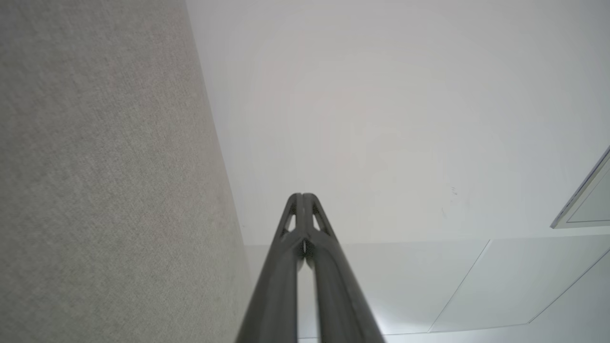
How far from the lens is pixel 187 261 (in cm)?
26.5

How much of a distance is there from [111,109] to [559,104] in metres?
0.756

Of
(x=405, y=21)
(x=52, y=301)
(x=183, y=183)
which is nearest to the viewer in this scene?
(x=52, y=301)

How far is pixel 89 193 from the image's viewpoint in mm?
151

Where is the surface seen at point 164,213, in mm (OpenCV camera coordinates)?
(-135, 47, 226)

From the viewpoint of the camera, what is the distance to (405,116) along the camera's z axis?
523mm

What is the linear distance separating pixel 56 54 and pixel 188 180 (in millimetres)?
170

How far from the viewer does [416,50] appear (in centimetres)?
44.5

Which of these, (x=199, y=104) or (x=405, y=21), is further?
(x=405, y=21)

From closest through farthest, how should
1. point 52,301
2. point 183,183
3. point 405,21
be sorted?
point 52,301 < point 183,183 < point 405,21

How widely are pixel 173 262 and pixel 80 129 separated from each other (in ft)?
0.513

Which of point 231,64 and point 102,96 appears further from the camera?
point 231,64

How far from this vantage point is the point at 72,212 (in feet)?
0.457

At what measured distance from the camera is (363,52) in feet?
1.530

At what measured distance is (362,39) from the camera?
0.453m

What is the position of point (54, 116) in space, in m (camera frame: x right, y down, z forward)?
(-0.145, -0.028, 0.129)

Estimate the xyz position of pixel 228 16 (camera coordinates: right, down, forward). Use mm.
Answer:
(-142, -284, 438)

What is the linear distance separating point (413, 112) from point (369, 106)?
9.8 centimetres

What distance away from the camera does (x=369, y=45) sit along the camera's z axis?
0.458m

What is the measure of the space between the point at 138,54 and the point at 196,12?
1.023 feet

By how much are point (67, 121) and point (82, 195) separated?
4.8 cm

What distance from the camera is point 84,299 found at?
14.6cm

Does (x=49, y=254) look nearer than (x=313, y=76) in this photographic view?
Yes
